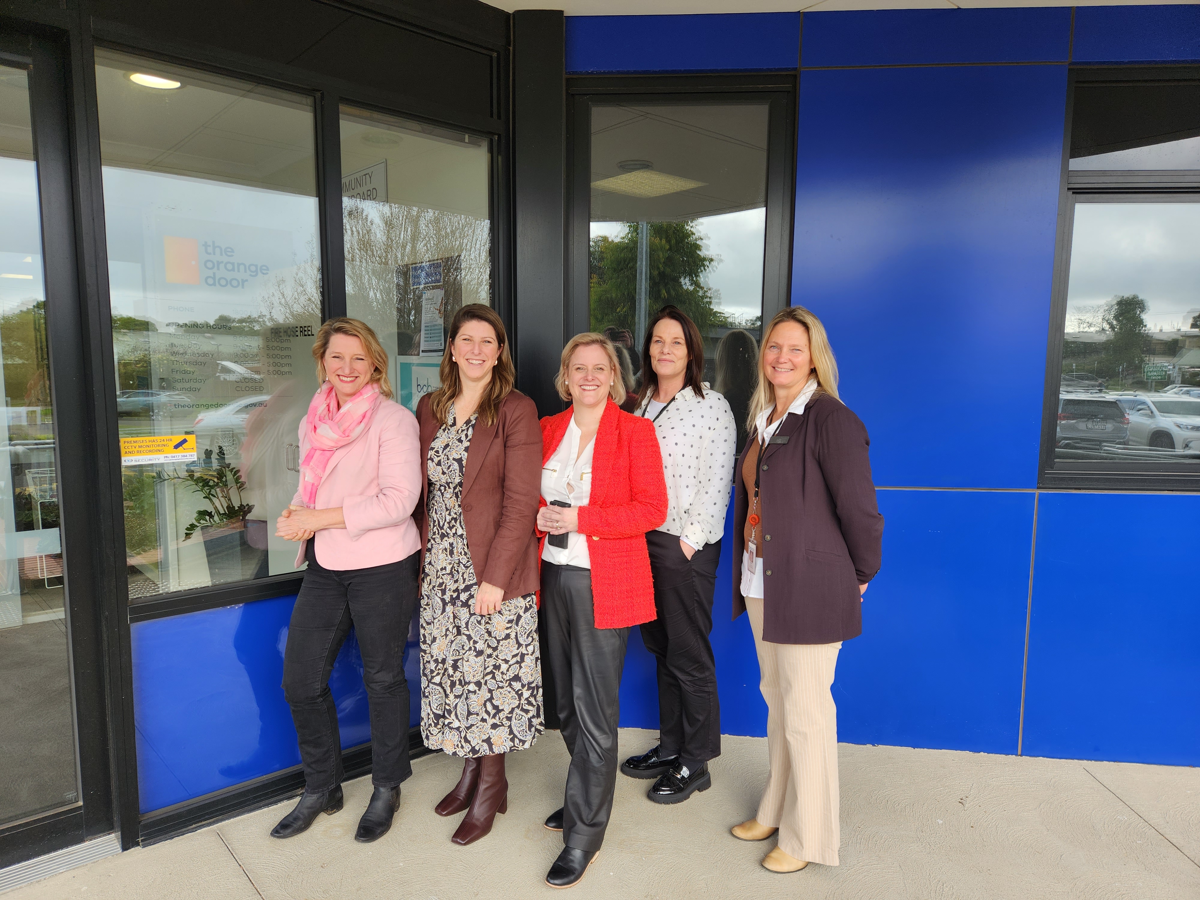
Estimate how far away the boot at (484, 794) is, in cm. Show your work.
Edges: (503, 753), (471, 843)
Actual span ≈ 31.1 cm
Apparent span = √((503 − 471)² + (843 − 753)²) = 96 px
Focal length ≈ 800 px
Depth = focal length × actual span / apparent span = 800 × 31.1 / 96 = 259.2 cm
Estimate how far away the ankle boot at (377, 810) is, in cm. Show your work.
Edges: (392, 786), (367, 843)
Actual span ≈ 20.2 cm
Apparent span = √((392 − 367)² + (843 − 786)²) = 62 px
Depth = focal length × actual span / apparent span = 800 × 20.2 / 62 = 260.6 cm
